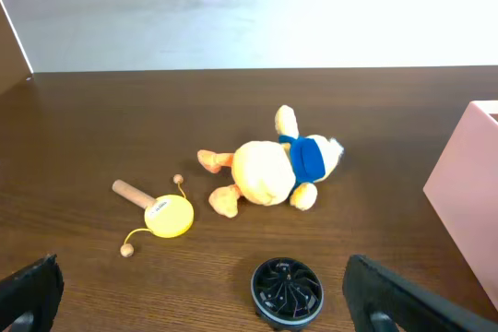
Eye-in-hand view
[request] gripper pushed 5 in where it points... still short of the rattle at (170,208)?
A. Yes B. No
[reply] A. Yes
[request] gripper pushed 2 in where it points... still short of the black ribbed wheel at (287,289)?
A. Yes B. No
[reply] A. Yes
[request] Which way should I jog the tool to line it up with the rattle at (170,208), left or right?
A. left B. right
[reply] A. left
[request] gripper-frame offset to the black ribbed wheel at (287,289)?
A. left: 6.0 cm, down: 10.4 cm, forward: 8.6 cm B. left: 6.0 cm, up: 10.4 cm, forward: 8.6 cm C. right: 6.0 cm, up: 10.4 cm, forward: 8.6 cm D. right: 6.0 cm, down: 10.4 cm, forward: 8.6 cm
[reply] D. right: 6.0 cm, down: 10.4 cm, forward: 8.6 cm
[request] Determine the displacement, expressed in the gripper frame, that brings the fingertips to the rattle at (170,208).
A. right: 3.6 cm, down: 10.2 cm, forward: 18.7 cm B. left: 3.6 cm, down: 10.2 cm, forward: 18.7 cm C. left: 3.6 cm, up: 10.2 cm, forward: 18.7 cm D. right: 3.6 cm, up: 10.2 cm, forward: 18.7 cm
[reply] B. left: 3.6 cm, down: 10.2 cm, forward: 18.7 cm
